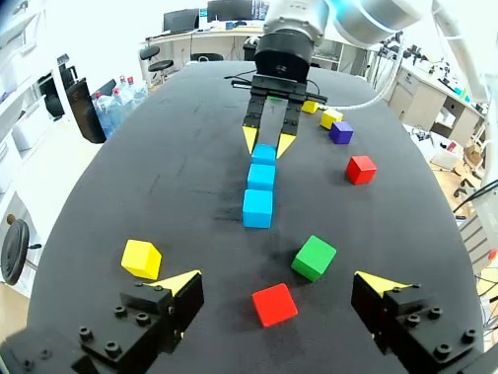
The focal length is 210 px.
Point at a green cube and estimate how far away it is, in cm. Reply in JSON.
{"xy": [314, 257], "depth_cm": 18.4}
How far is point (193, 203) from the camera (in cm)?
24.3
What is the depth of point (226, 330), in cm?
15.9
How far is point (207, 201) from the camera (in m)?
0.246
